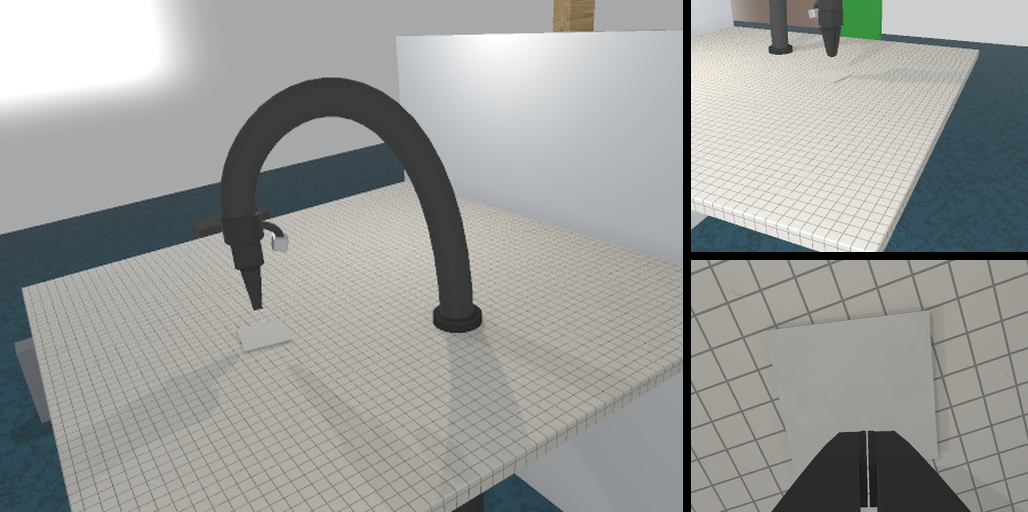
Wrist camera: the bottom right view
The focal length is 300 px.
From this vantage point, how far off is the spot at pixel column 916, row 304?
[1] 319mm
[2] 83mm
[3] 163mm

3

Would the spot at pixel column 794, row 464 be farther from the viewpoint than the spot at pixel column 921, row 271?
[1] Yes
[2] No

1

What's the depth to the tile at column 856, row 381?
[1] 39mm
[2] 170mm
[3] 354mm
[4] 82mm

2

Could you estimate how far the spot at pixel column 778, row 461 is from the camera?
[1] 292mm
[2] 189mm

2

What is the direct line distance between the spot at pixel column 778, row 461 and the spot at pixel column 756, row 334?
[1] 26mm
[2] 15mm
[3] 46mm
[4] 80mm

4

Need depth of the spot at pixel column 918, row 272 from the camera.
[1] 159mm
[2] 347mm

1

